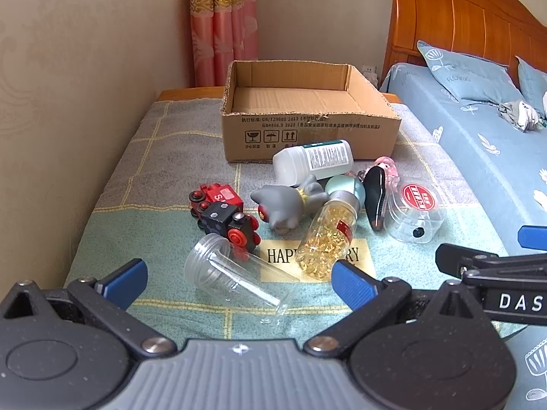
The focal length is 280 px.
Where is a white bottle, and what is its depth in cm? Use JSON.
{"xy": [324, 160], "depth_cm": 31.4}
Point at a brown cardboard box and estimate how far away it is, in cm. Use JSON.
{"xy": [276, 104], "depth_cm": 49.4}
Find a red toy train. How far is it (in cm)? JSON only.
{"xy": [216, 207], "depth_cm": 27.6}
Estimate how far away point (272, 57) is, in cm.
140.5
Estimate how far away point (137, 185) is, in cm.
36.5
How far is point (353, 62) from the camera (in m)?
1.372
